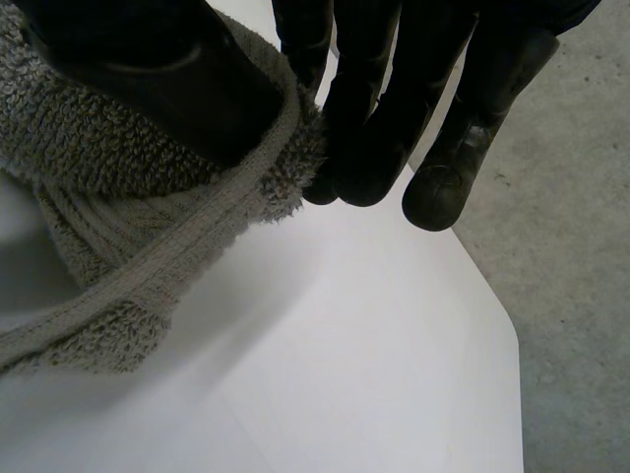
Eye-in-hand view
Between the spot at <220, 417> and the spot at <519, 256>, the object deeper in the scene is the spot at <519, 256>.
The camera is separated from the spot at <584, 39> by 504 millimeters.
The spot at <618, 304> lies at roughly 576 millimeters from the camera.
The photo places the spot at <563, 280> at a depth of 603 millimeters.
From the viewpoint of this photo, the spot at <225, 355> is 201 millimeters away.
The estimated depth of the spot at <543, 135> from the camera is 556 millimeters.
